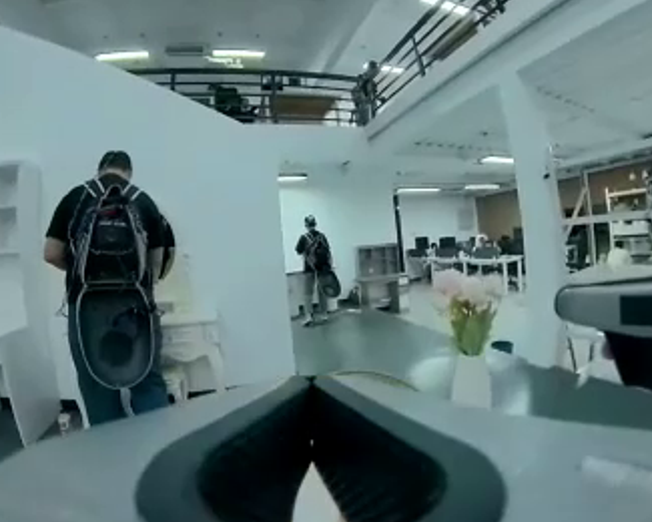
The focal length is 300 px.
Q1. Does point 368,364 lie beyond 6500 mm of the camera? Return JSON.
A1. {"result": false}

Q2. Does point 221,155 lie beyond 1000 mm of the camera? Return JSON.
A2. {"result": true}

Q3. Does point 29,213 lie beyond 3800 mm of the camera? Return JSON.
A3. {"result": false}

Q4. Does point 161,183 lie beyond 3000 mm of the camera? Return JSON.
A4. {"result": false}

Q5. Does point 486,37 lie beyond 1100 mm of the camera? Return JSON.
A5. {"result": true}

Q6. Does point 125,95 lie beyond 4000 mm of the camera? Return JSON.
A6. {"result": false}

